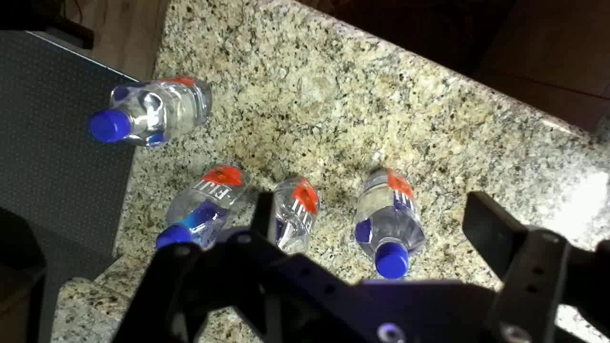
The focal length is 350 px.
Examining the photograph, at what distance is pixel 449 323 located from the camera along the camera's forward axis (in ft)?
0.27

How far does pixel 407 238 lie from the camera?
1.147 ft

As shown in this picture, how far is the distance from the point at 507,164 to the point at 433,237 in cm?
13.9

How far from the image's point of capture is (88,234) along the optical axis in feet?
5.72

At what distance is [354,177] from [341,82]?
0.13 m

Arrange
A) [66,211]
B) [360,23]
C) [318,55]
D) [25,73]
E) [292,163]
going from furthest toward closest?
1. [66,211]
2. [25,73]
3. [360,23]
4. [292,163]
5. [318,55]

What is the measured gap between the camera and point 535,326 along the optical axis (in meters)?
0.07

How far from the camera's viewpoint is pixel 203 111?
458 millimetres

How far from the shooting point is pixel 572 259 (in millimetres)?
113

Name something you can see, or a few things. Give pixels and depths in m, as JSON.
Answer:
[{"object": "granite tabletop", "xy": [324, 129], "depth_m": 0.475}]

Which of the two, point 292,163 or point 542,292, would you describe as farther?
point 292,163

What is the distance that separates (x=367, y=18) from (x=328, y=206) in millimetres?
854

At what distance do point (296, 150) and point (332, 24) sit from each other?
16.9 centimetres

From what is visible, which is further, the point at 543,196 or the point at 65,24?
the point at 65,24

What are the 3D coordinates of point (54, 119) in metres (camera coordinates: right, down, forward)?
(-1.125, -0.236, 1.554)

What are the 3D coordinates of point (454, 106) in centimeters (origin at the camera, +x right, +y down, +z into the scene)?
(18.3, -8.2, 43.6)

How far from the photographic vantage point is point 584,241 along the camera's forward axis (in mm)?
466

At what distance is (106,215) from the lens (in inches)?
66.41
